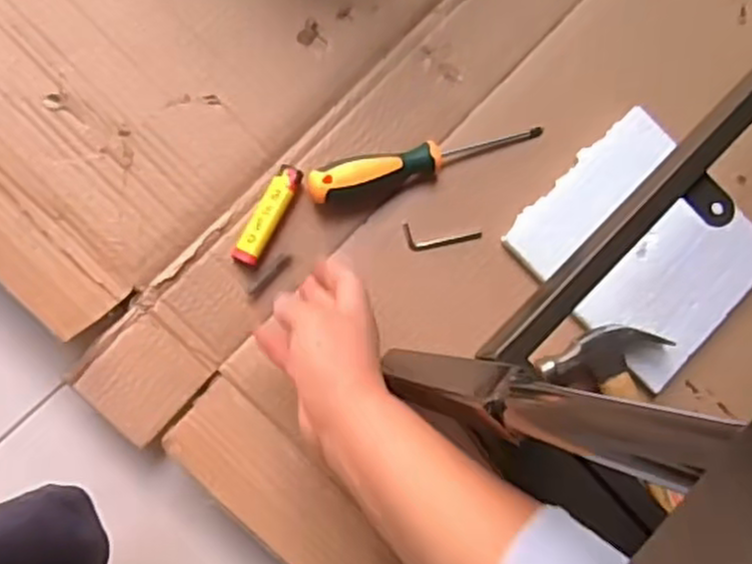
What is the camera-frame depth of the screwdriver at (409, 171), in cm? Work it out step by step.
Edge pixels: (304, 190), (543, 129)
Actual size parallel to the image plane ~ 18.8 cm
Apparent size = sqrt((543 - 304)**2 + (190 - 129)**2) = 247 px
Focal length ~ 740 px
Distance from the camera = focal length * actual size / apparent size = 740 * 18.8 / 247 = 56.3 cm
